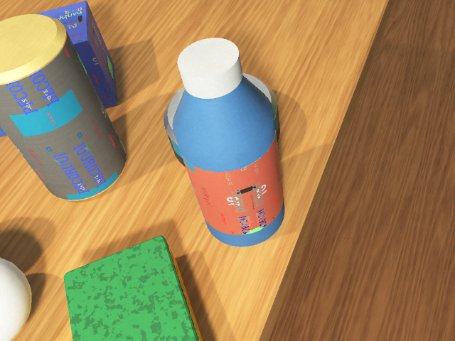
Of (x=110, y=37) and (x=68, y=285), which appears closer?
(x=68, y=285)

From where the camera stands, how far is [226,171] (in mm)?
255

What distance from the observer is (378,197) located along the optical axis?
3.476ft

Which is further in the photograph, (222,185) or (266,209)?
(266,209)

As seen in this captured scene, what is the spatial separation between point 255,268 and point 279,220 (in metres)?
0.036

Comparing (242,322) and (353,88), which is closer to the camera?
(242,322)

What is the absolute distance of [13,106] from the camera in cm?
28.4

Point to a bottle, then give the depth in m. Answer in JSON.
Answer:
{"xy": [228, 145], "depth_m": 0.243}

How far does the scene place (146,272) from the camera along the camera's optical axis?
0.918ft

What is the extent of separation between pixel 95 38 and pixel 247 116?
0.218 m

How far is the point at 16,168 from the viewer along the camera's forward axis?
396 mm

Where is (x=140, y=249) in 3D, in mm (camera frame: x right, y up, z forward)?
(-52, -48, 290)

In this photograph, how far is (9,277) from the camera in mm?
280

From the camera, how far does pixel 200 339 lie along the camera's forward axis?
0.268 metres

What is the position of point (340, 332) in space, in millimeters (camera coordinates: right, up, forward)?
(208, -300, 889)

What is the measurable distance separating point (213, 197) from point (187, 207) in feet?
0.230

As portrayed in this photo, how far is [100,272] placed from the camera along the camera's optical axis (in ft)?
0.934

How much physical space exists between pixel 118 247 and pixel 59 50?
0.135 meters
